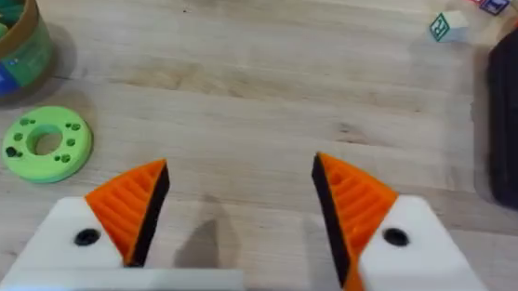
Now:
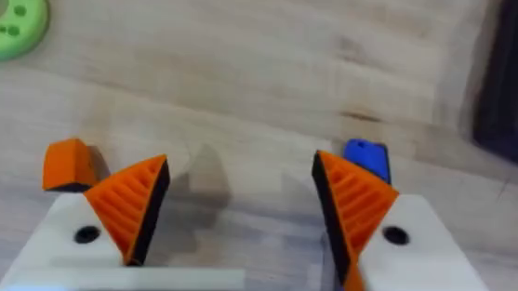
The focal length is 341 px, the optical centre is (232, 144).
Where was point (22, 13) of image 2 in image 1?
[72, 144]
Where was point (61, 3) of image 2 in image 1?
[102, 130]
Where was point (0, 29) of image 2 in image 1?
[56, 158]
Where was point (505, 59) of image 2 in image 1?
[502, 120]
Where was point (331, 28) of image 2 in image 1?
[330, 116]
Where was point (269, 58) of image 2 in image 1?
[277, 149]
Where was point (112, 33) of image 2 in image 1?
[142, 149]
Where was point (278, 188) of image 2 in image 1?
[303, 270]
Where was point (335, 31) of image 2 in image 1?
[334, 118]
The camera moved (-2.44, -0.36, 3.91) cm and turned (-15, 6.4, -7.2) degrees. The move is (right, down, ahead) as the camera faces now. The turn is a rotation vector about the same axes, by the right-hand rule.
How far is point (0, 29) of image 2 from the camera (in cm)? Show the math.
Match in image 1: (56, 158)
Lens distortion: small
Without the rotation = (56, 158) rotated by (15, -6.4, 7.2) degrees = (3, 38)
Disparity in y = 38 - 29 = 9 px, too small to triangulate
Depth by eye ≈ 29.1 cm
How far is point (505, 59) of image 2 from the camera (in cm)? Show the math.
Match in image 1: (502, 120)
Lens distortion: small
Without the rotation = (502, 120) rotated by (15, -6.4, 7.2) degrees = (460, 64)
Disparity in x = 460 - 505 = -45 px
Pixels from centre = 460 - 232 = 228 px
Depth = (focal length × move right - pixels from centre × move ahead) / disparity = (341 × (-2.44) - 228 × 3.91) / (-45) = (-832.04 - 891.48) / (-45) = -1723.52 / (-45) = 38.3 cm
